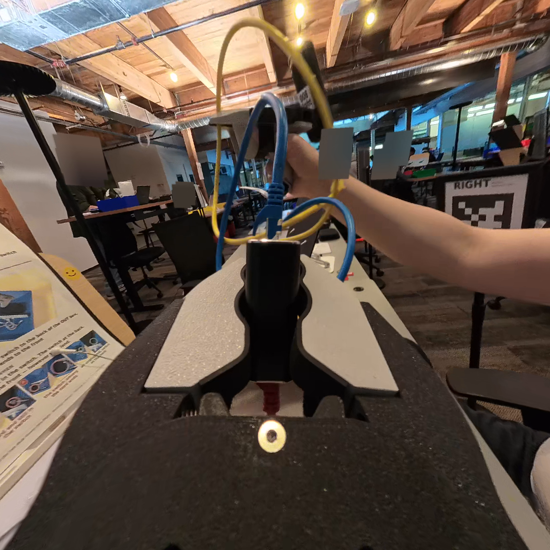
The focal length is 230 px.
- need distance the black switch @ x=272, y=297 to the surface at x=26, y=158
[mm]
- 6239 millimetres.
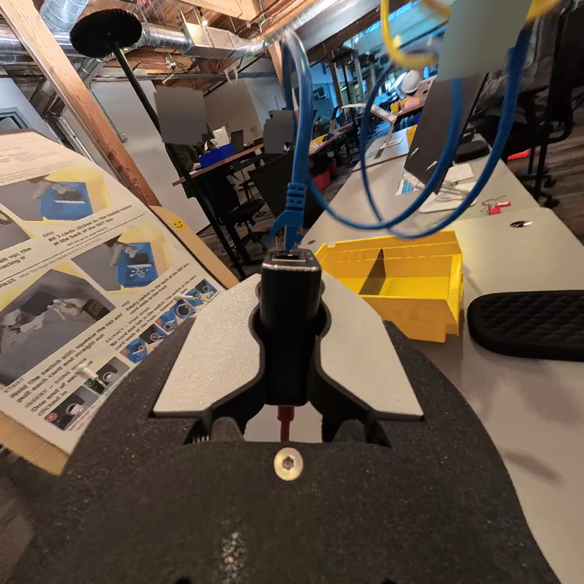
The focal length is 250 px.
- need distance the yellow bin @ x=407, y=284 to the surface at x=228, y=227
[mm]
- 2473 millimetres.
